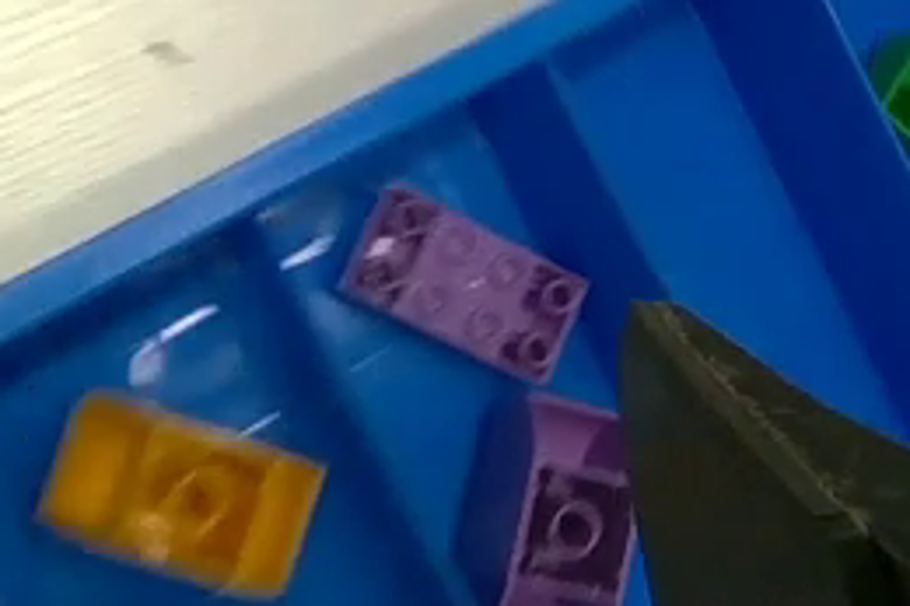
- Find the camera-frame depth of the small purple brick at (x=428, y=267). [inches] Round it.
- About 14 inches from the camera.
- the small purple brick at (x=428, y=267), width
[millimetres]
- Something like 31 millimetres.
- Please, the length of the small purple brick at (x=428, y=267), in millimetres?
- I'd guess 64 millimetres.
